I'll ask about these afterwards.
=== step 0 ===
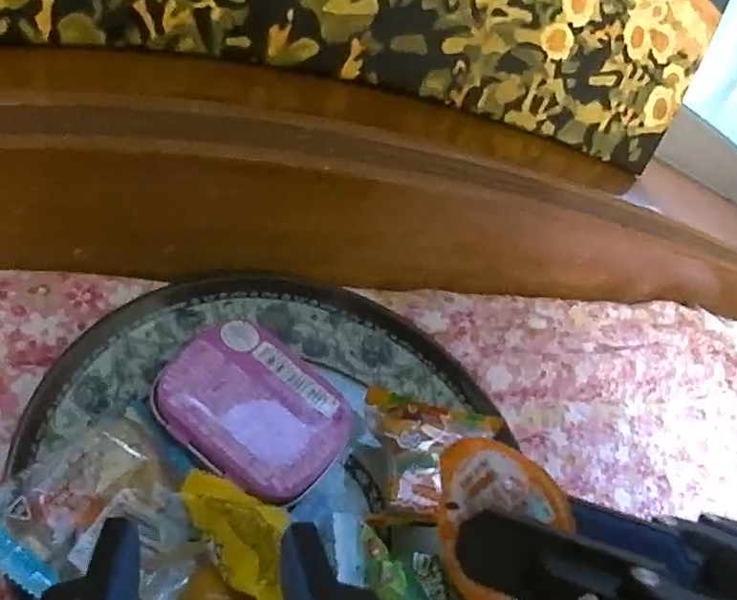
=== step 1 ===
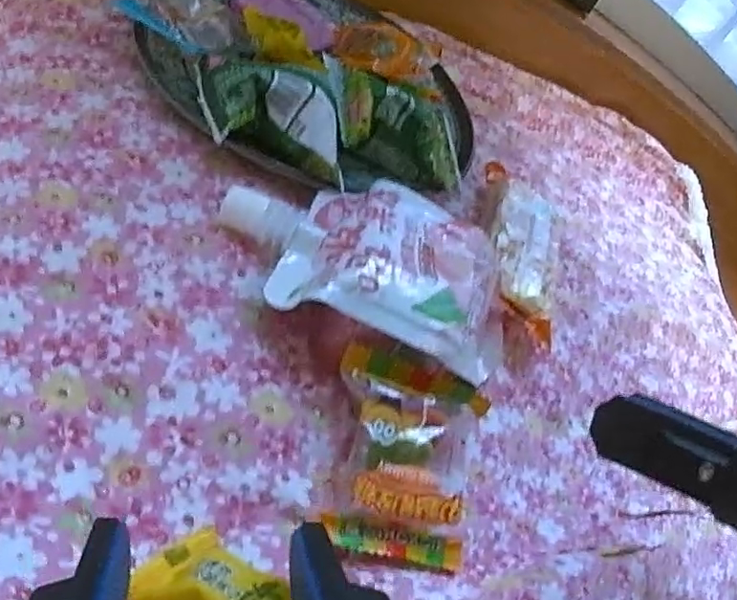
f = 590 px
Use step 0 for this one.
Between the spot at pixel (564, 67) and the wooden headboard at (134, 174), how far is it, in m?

~0.202 metres.

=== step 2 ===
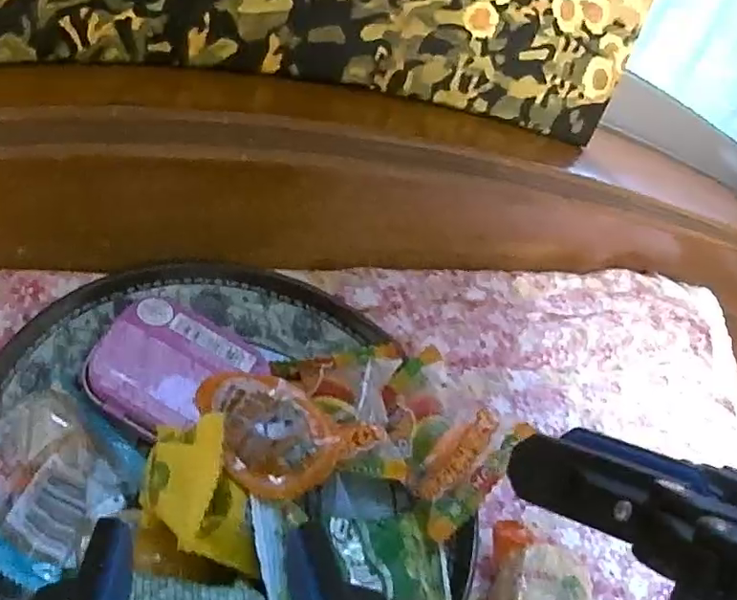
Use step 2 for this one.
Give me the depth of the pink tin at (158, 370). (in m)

~0.180 metres.

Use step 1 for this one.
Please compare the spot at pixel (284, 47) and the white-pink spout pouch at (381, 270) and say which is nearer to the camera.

The white-pink spout pouch at (381, 270).

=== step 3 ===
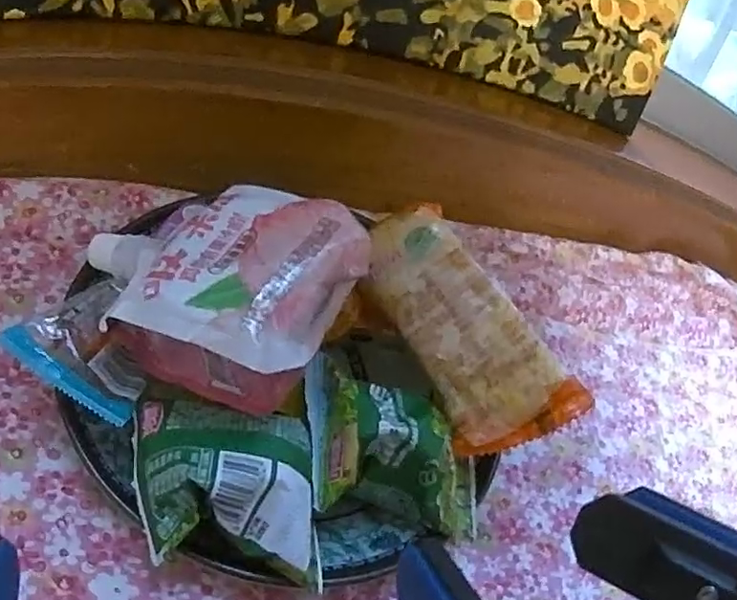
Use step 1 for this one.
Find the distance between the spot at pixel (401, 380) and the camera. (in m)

~0.175 metres.

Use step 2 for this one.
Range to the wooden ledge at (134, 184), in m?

~0.186 metres.

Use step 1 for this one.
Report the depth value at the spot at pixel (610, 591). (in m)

~0.180 metres.

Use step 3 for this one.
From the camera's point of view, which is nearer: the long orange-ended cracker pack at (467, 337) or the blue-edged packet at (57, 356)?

The blue-edged packet.

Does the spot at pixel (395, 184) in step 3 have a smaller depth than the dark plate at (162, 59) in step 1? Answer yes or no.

No.

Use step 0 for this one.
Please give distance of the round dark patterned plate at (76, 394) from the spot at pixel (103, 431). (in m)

~0.020 metres.

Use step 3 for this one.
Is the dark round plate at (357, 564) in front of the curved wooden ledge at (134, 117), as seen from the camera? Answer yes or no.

Yes.

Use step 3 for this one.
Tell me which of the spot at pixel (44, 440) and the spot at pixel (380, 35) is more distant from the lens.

The spot at pixel (380, 35).

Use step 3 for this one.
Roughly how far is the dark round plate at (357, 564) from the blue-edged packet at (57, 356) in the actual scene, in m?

~0.119 metres.

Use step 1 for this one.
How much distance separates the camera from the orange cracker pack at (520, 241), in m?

~0.259 metres.

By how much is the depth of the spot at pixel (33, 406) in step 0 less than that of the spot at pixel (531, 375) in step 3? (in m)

0.053 metres.

